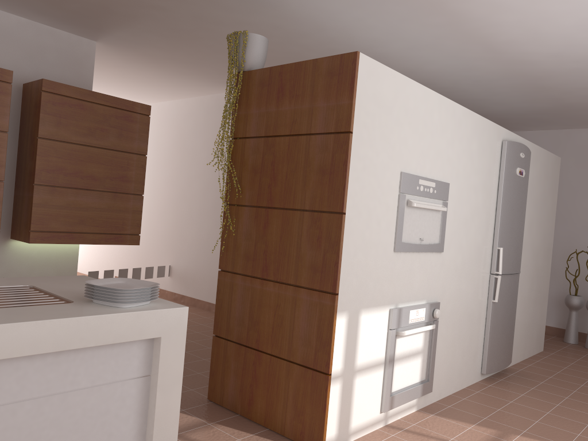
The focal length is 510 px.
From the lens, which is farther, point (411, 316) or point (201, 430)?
point (411, 316)

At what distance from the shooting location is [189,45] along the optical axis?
4.21 meters

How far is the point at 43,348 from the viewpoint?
1499 millimetres

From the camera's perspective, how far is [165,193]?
6.49 meters

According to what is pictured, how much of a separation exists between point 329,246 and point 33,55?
2984mm

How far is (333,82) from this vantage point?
2.59m

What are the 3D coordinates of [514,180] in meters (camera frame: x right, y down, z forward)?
(1.76, -0.32, 4.08)

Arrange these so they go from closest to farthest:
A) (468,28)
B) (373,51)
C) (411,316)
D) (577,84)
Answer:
(411,316) < (468,28) < (373,51) < (577,84)

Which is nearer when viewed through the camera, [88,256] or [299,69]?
[299,69]

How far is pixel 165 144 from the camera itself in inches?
258

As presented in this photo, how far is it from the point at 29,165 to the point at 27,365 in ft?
8.79

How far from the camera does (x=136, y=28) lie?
12.8 feet

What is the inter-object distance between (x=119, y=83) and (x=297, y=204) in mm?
3987

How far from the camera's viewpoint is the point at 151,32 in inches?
157

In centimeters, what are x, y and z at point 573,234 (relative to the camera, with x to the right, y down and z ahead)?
(333, 17, 606)

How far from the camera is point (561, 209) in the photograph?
6163 millimetres

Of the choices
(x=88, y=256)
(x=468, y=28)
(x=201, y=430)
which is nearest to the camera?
(x=201, y=430)

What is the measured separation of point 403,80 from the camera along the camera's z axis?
2.83 m

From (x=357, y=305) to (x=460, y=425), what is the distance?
111 cm

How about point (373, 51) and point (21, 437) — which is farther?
point (373, 51)

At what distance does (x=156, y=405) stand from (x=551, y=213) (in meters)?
4.59

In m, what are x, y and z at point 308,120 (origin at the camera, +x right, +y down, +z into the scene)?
(0.07, -0.53, 2.69)

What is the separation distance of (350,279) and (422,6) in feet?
5.72
